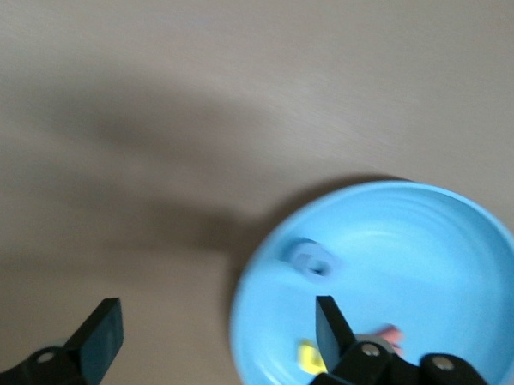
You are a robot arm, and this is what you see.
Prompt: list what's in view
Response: blue plate, small blue, yellow and pinkish pieces, black gripper fingers

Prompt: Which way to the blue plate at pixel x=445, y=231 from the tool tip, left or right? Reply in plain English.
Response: For the blue plate at pixel x=445, y=231, it's right.

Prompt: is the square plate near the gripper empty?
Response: the plate is round, and it's not empty

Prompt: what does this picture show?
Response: A wrist-camera view of a black gripper above a round blue plate holding a few small coloured pieces on a plain beige-grey surface.

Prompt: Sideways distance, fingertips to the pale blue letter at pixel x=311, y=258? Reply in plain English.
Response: Probably 58 mm right.

